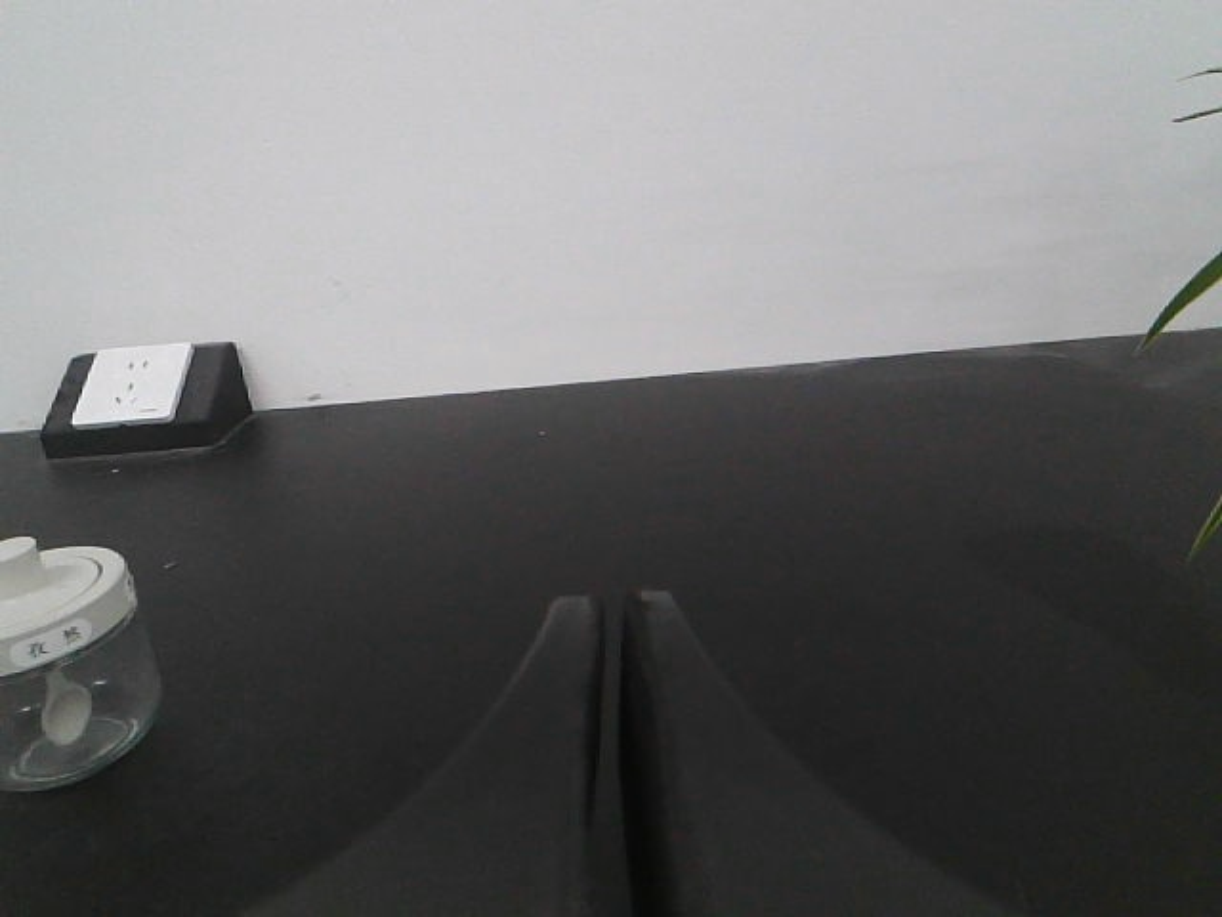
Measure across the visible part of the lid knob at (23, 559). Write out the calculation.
True span ≈ 2.3 cm
Edges: (23, 537), (23, 593)
Apparent span = 593 - 537 = 56 px
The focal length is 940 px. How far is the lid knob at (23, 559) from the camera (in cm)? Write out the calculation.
Depth = focal length × true span / apparent span = 940 × 2.3 / 56 = 38.6 cm
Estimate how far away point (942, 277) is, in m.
0.859
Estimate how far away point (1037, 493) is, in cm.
58.4
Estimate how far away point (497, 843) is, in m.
0.067
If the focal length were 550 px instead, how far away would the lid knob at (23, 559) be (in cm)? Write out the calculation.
Depth = focal length × true span / apparent span = 550 × 2.3 / 56 = 22.6 cm
